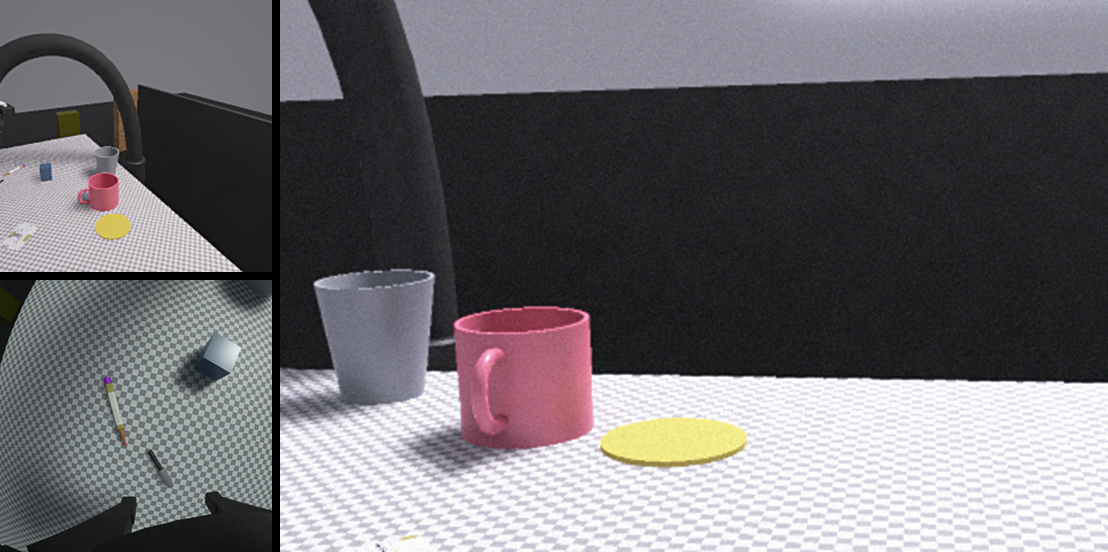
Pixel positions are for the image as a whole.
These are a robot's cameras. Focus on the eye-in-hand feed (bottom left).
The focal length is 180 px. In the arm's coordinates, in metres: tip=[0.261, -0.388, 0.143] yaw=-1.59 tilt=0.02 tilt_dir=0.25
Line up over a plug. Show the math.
Plug: at (161, 470)
Going straight down, the gripper lands at: (161, 452)
Gap right in the picture ~ -0.001 m
Gap up in the picture ~ -0.022 m
Picture right, in the arm's axes = (cos(yaw), sin(yaw)) = (cos(-1.59), sin(-1.59)) = (-0.019, -1.000)
Picture up, in the arm's axes = (-sin(yaw), cos(yaw)) = (1.000, -0.019)
Move = gap right * picture right + gap up * picture up = -0.001 * (-0.019, -1.000) + (-0.022) * (1.000, -0.019) = (-0.022, 0.001) m
Goal = tip + move = (0.261, -0.388) + (-0.022, 0.001) = (0.239, -0.387) m
Length of the move = sqrt((-0.022)**2 + 0.001**2) = 0.022 m
Already lined up (within 0.02 m)? 0.022 >= 0.02, so no
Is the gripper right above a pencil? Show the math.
Pencil: at (114, 407)
Going straight down, the gripper lands at: (161, 452)
Gap right in the picture ~ -0.059 m
Gap up in the picture ~ 0.062 m
Picture right, in the arm's axes = (cos(yaw), sin(yaw)) = (cos(-1.59), sin(-1.59)) = (-0.019, -1.000)
Picture up, in the arm's axes = (-sin(yaw), cos(yaw)) = (1.000, -0.019)
Move = gap right * picture right + gap up * picture up = -0.059 * (-0.019, -1.000) + 0.062 * (1.000, -0.019) = (0.063, 0.058) m
Goal = tip + move = (0.261, -0.388) + (0.063, 0.058) = (0.324, -0.330) m
Length of the move = sqrt(0.063**2 + 0.058**2) = 0.086 m
Lined up (within 0.02 m)? 0.086 >= 0.02, so no
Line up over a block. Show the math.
Block: at (217, 357)
Going straight down, the gripper lands at: (161, 452)
Gap right in the picture ~ 0.066 m
Gap up in the picture ~ 0.114 m
Picture right, in the arm's axes = (cos(yaw), sin(yaw)) = (cos(-1.59), sin(-1.59)) = (-0.019, -1.000)
Picture up, in the arm's axes = (-sin(yaw), cos(yaw)) = (1.000, -0.019)
Move = gap right * picture right + gap up * picture up = 0.066 * (-0.019, -1.000) + 0.114 * (1.000, -0.019) = (0.113, -0.068) m
Goal = tip + move = (0.261, -0.388) + (0.113, -0.068) = (0.374, -0.456) m
Length of the move = sqrt(0.113**2 + (-0.068)**2) = 0.132 m
Already lined up (within 0.02 m)? 0.132 >= 0.02, so no
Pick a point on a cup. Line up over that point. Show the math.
Cup: at (271, 280)
Going straight down, the gripper lands at: (161, 452)
Gap right in the picture ~ 0.187 m
Gap up in the picture ~ 0.260 m
Picture right, in the arm's axes = (cos(yaw), sin(yaw)) = (cos(-1.59), sin(-1.59)) = (-0.019, -1.000)
Picture up, in the arm's axes = (-sin(yaw), cos(yaw)) = (1.000, -0.019)
Move = gap right * picture right + gap up * picture up = 0.187 * (-0.019, -1.000) + 0.260 * (1.000, -0.019) = (0.256, -0.192) m
Goal = tip + move = (0.261, -0.388) + (0.256, -0.192) = (0.517, -0.580) m
Length of the move = sqrt(0.256**2 + (-0.192)**2) = 0.320 m
Already lined up (within 0.02 m)? 0.320 >= 0.02, so no
